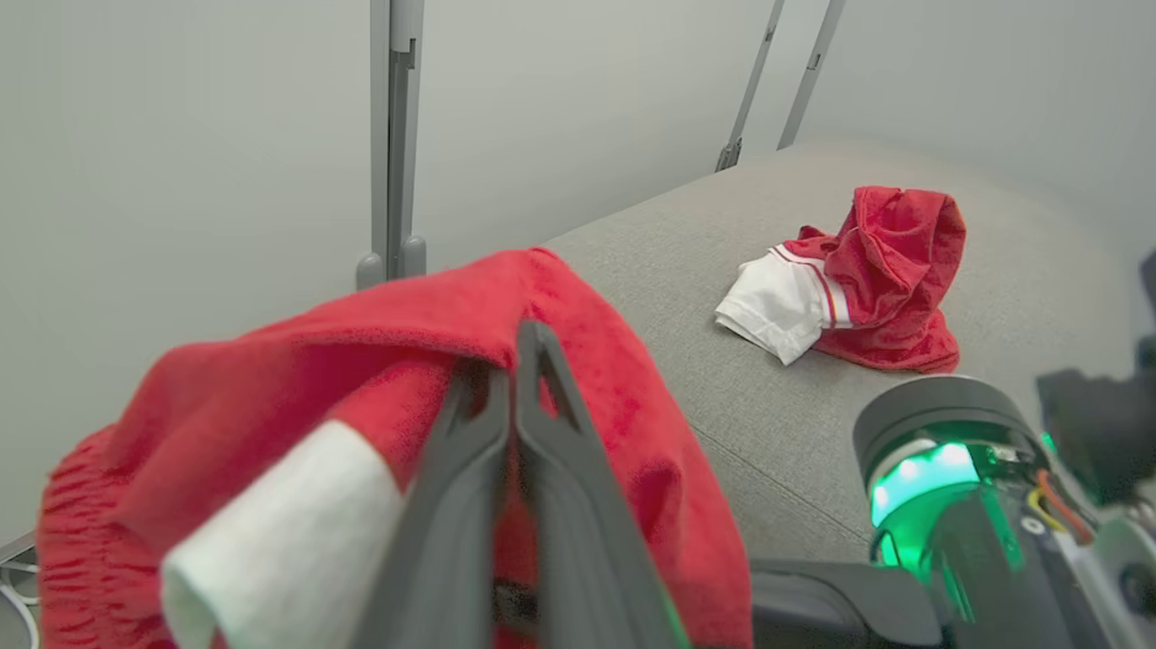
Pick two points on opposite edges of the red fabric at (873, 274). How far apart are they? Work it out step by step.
Actual size ≈ 14.3 cm
Endpoints: (868, 367), (878, 187)
Size in the image = sqrt((878 - 868)^2 + (367 - 187)^2) = 180 px
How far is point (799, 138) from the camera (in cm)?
149.5
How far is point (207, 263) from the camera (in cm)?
60.8
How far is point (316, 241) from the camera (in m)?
0.707
